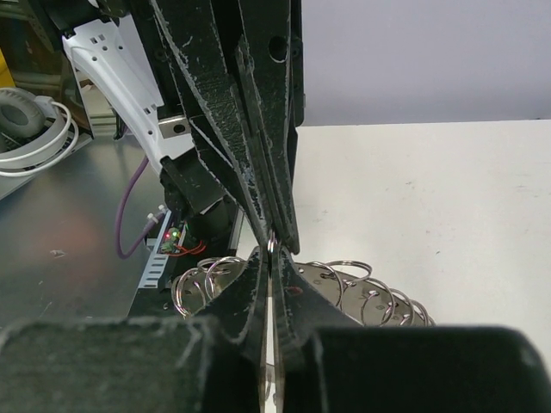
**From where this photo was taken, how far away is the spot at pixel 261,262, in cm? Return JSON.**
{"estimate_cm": 12.1}

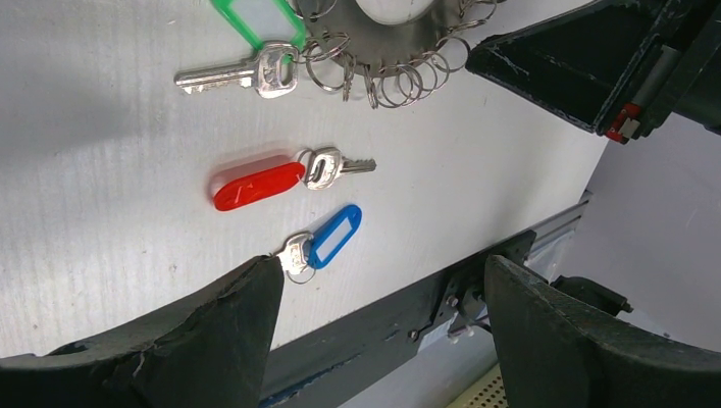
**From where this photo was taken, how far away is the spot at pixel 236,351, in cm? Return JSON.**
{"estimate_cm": 10.8}

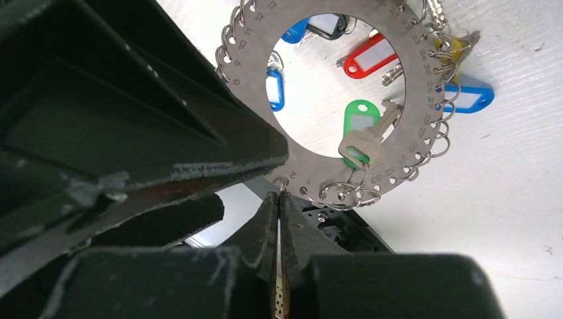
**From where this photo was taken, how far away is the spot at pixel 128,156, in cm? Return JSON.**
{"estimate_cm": 6.8}

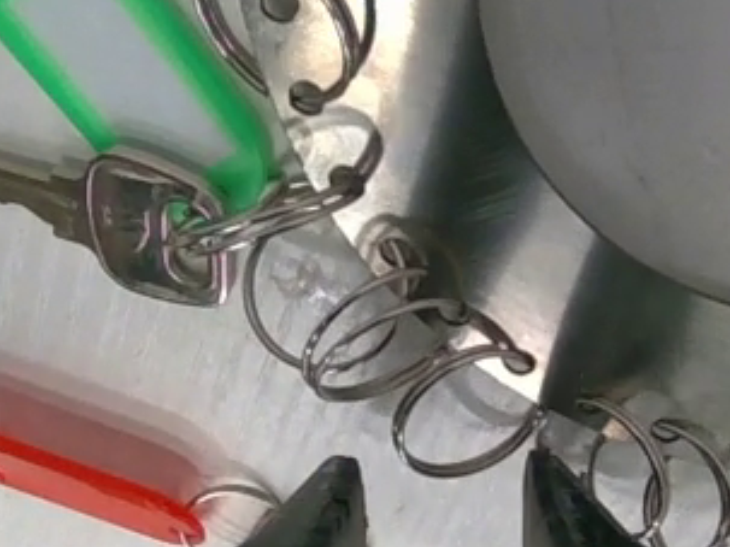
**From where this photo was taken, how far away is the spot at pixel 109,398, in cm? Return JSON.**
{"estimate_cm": 17.2}

